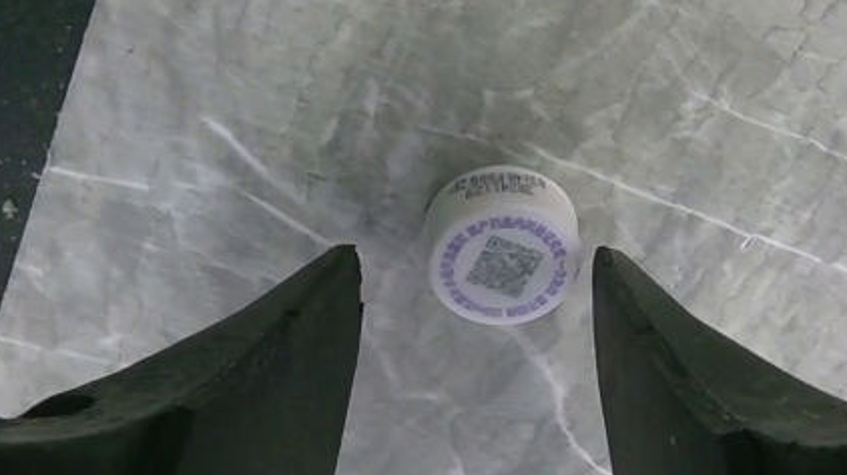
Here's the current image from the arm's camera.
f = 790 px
**width of the white cap? Give it in cm.**
about 2.7 cm

